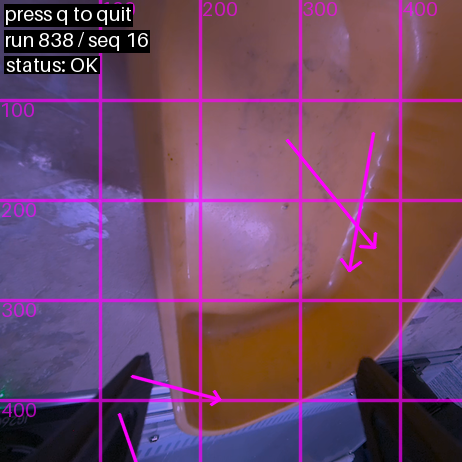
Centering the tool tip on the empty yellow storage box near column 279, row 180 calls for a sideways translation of 11 mm right.
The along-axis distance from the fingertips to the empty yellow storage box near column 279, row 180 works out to 85 mm.
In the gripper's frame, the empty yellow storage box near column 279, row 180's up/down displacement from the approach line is 41 mm up.
